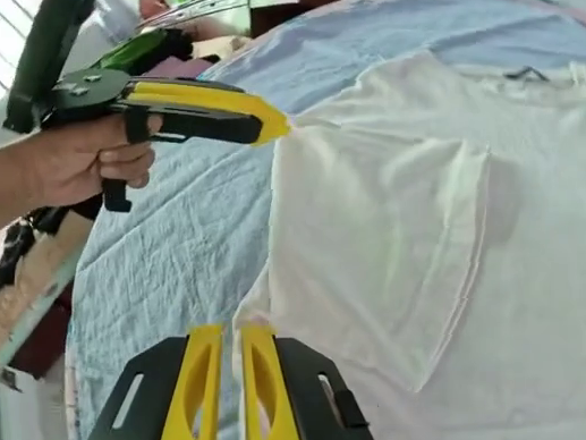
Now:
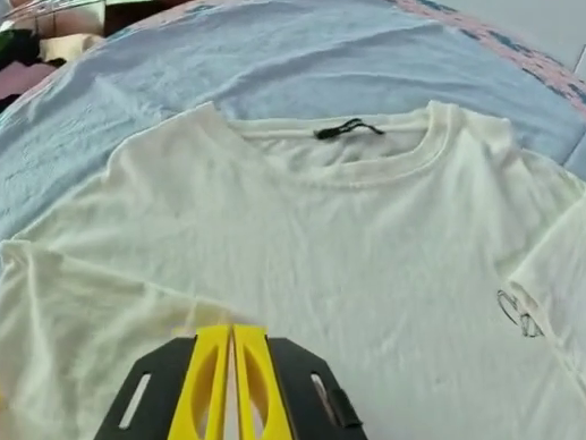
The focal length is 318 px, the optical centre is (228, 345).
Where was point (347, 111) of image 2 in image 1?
[519, 65]
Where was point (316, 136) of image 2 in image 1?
[505, 76]
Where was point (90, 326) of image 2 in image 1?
[381, 165]
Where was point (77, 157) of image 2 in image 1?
[316, 84]
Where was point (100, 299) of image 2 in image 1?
[385, 151]
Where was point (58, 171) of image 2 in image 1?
[300, 93]
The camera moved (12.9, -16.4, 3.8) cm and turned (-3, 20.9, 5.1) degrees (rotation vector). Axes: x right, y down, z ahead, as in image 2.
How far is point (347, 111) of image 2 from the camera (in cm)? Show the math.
Match in image 1: (519, 65)
Lens distortion: too large to triangulate
Depth ≈ 24.8 cm
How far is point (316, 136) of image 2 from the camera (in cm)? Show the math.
Match in image 1: (505, 76)
Lens distortion: too large to triangulate
Depth ≈ 23.6 cm
